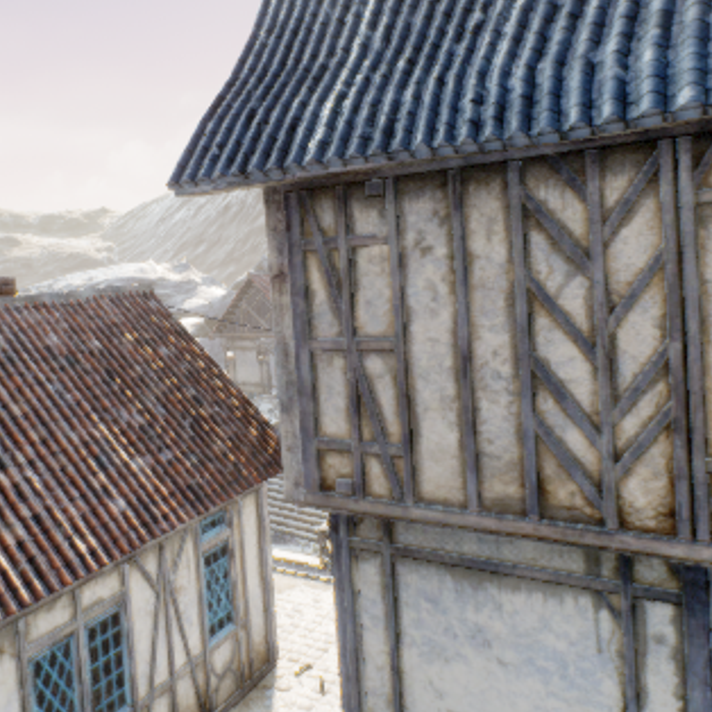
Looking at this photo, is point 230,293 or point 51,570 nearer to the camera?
point 51,570

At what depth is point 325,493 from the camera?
22.2 feet

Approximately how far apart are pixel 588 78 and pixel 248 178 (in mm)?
2665

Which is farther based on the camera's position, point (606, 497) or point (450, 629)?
point (450, 629)

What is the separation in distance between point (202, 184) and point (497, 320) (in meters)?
2.77

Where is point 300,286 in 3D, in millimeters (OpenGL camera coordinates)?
(-540, 640, -6555)

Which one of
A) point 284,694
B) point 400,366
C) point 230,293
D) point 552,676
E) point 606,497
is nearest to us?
point 606,497

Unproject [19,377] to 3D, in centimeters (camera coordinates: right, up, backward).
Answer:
(-457, -30, -920)

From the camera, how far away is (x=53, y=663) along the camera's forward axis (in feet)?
24.6

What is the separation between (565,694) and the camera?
22.4 feet

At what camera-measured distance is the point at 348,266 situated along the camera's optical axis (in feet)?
20.8

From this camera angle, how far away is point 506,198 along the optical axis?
5786 mm

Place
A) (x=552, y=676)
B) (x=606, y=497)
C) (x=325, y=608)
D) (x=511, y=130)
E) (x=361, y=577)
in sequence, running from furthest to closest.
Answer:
(x=325, y=608) > (x=361, y=577) > (x=552, y=676) > (x=606, y=497) > (x=511, y=130)

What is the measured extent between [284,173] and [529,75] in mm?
1970

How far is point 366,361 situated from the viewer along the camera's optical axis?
6446 mm

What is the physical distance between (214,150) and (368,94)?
4.74ft

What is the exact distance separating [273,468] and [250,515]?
0.87 metres

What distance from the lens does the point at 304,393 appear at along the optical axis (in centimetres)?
669

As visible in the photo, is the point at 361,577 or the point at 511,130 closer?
the point at 511,130

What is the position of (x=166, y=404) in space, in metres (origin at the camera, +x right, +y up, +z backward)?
(-2.95, -0.74, -10.90)

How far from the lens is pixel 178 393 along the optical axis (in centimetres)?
1128

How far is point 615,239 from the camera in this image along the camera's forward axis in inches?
218

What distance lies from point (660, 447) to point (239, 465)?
6655 mm
